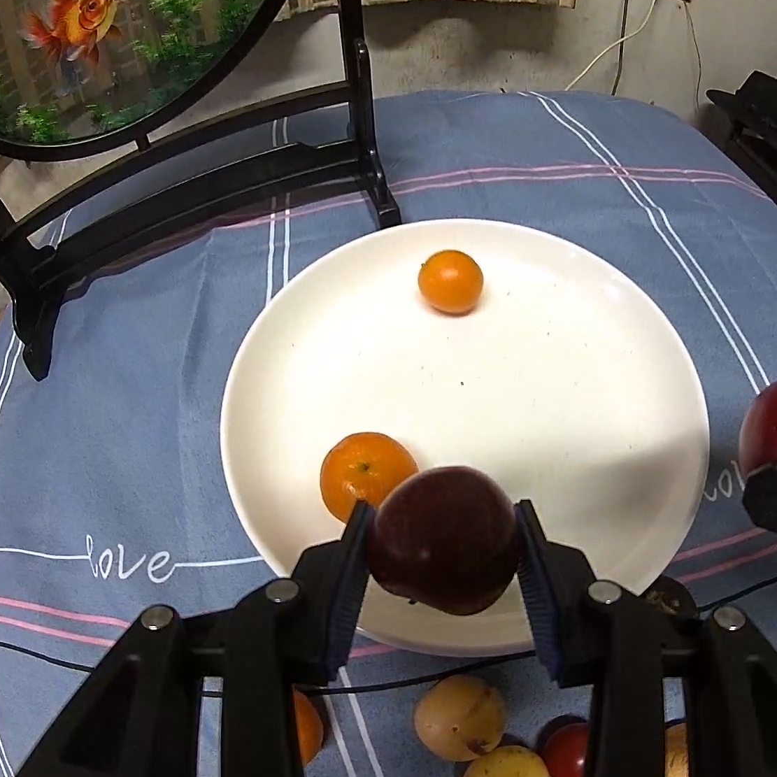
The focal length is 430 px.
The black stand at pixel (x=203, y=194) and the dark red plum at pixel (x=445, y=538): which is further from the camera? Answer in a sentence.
That would be the black stand.
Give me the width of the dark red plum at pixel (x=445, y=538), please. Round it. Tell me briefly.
Around 4 cm, I'd say.
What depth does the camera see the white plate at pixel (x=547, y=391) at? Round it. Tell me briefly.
Depth: 24 cm.
